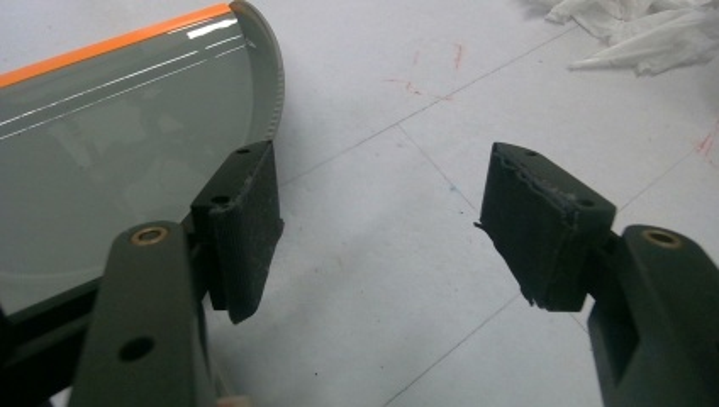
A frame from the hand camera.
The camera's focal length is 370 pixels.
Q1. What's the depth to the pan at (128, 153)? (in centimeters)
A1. 16.5 centimeters

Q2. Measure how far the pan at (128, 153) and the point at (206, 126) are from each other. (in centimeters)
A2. 3.6 centimeters

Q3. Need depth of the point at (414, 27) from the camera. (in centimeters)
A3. 21.3 centimeters

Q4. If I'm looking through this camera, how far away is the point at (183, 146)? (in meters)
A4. 0.168 meters

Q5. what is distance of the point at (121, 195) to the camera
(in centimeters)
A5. 15.6 centimeters

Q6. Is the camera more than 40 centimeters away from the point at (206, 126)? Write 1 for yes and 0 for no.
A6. 0

